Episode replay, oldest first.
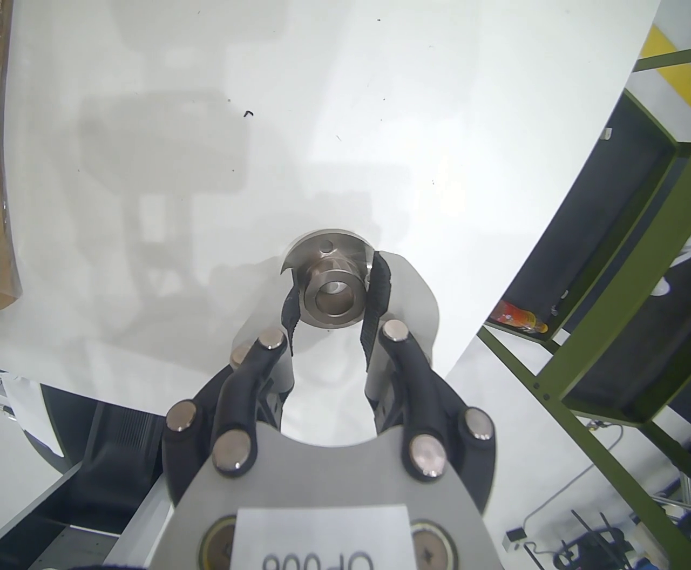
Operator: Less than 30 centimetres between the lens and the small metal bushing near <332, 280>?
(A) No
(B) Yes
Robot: (B)
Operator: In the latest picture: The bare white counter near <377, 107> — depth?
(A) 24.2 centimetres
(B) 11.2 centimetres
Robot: (B)
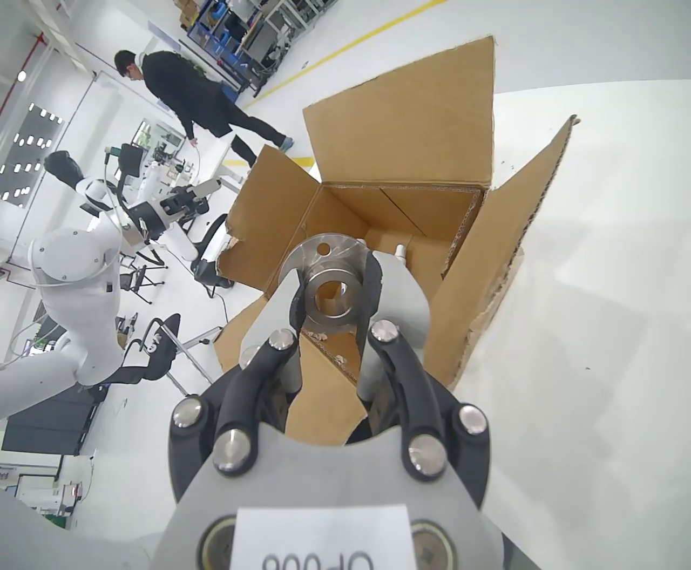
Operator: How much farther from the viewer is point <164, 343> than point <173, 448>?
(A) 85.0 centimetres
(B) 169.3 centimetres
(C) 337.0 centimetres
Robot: (B)
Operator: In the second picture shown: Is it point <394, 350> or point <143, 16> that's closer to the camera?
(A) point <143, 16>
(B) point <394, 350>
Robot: (B)
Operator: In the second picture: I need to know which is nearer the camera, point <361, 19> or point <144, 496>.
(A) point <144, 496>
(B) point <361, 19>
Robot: (A)
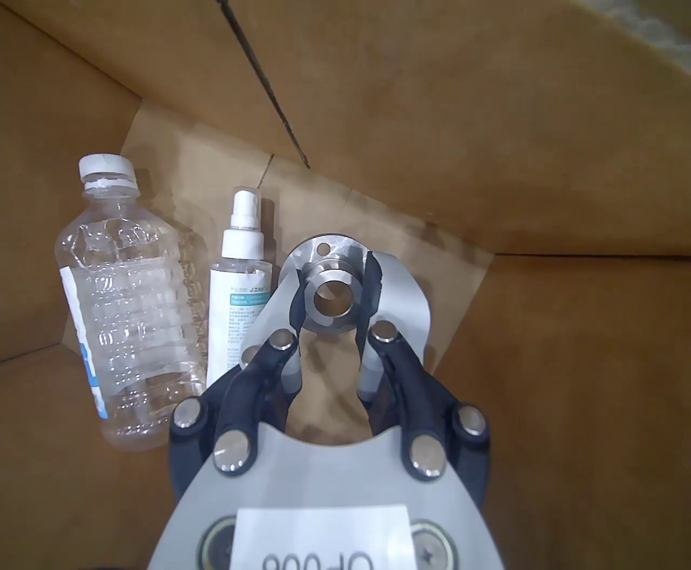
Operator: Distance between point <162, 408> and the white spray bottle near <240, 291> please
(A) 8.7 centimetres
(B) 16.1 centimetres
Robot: (A)
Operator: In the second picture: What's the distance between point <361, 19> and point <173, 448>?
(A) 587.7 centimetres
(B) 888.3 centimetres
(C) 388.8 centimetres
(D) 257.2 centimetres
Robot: (C)
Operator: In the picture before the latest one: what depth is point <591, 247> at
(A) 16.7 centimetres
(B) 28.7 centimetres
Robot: (B)
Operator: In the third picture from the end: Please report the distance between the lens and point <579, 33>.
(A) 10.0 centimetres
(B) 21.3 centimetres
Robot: (A)
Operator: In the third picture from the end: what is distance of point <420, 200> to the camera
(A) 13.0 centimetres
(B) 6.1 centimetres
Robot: (A)
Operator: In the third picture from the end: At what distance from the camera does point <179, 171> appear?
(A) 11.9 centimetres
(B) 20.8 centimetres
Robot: (A)
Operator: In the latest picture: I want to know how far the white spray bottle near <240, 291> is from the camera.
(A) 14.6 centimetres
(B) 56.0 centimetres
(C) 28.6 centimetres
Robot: (A)
